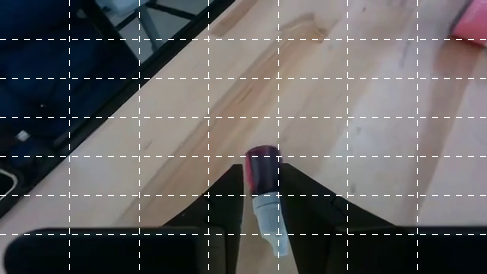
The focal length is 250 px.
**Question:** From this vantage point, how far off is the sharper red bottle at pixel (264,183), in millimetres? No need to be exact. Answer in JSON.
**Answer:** {"result_mm": 113}

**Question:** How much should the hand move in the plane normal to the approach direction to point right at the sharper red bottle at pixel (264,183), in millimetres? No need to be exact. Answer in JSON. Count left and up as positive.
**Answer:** {"left_mm": 0, "up_mm": -4}

